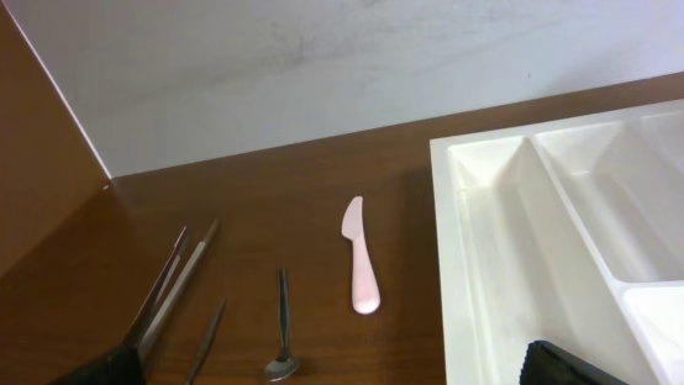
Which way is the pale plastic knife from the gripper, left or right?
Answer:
right
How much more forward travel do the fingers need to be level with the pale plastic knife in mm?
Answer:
189
